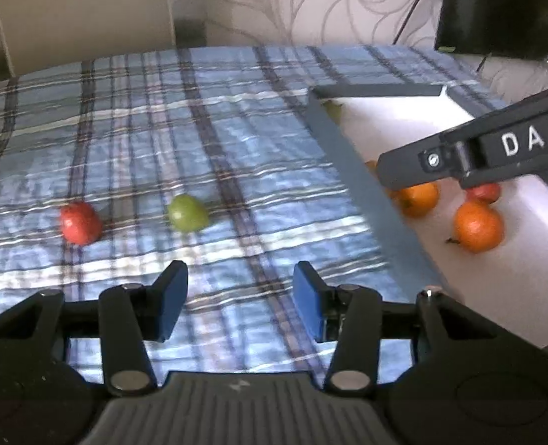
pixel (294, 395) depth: 0.058 m
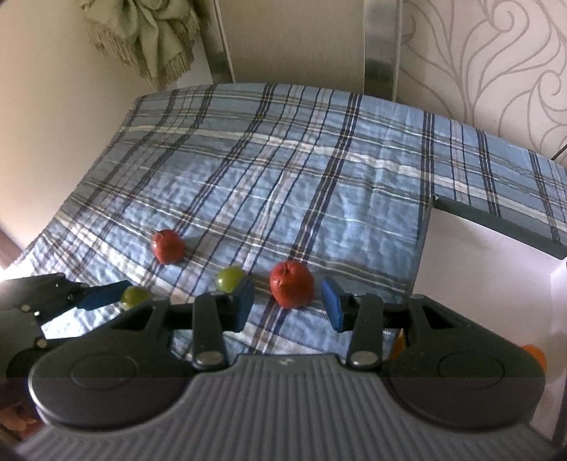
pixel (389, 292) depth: 0.189 m
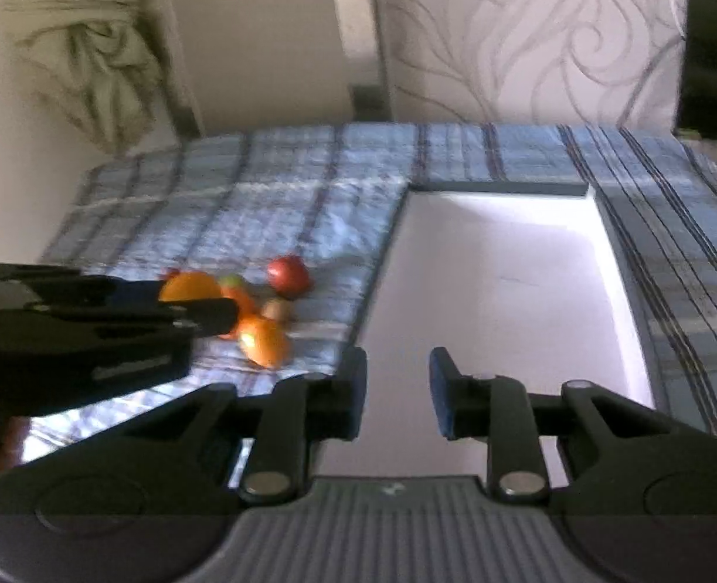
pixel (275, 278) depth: 0.337 m
